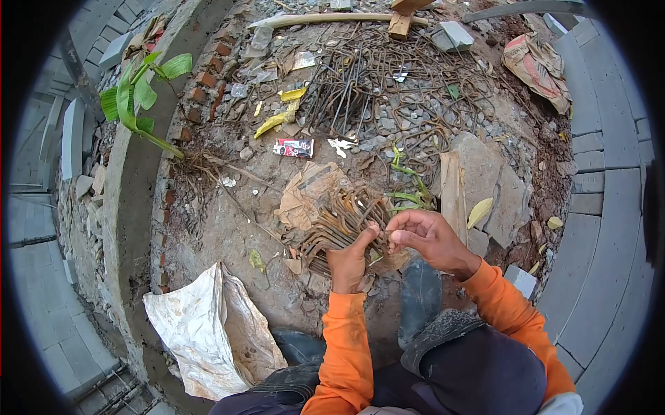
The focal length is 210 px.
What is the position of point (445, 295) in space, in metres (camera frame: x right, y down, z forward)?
(0.313, 0.236, 0.517)

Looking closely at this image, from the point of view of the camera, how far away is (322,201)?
0.56 m

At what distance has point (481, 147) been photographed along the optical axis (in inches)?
17.33

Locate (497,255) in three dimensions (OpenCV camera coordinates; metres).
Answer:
(0.561, 0.148, 0.569)

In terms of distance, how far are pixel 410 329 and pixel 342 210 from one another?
34.6cm

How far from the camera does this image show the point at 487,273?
0.26 metres

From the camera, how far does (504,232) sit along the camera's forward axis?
47.6 centimetres

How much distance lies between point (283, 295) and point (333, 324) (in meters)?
0.29

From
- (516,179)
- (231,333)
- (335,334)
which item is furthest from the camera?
(231,333)

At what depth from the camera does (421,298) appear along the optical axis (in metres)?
0.47

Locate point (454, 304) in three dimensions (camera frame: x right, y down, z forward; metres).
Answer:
(0.354, 0.271, 0.517)

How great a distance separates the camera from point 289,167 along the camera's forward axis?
0.57 meters

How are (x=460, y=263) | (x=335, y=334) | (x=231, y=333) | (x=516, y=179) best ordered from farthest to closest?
1. (x=231, y=333)
2. (x=516, y=179)
3. (x=335, y=334)
4. (x=460, y=263)

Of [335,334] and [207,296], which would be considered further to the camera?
[207,296]

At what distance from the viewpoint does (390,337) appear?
53.8 centimetres

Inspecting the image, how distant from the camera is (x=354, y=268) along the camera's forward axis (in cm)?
32.1

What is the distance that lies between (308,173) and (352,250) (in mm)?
302

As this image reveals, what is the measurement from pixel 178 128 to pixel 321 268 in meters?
0.62

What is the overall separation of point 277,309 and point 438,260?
1.526ft

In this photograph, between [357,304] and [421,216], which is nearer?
[421,216]

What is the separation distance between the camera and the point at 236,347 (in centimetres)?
52.5

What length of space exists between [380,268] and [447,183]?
27.0 centimetres

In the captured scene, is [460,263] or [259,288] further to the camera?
[259,288]
